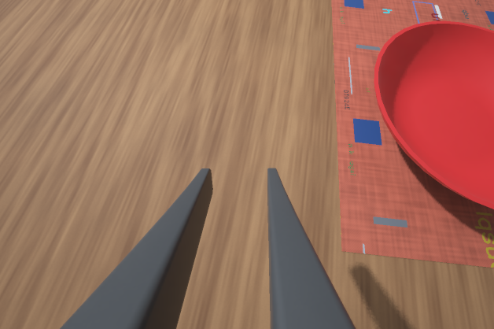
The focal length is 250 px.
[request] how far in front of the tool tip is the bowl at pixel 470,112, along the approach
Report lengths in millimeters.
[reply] approx. 106 mm
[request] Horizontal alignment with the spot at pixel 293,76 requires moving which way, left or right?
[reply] right
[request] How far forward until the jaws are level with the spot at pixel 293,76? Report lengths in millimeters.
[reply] approx. 129 mm
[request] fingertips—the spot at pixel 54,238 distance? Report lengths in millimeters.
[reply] approx. 132 mm
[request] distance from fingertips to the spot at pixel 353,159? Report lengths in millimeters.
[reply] approx. 111 mm
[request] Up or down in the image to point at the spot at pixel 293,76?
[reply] up
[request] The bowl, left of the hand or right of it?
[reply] right
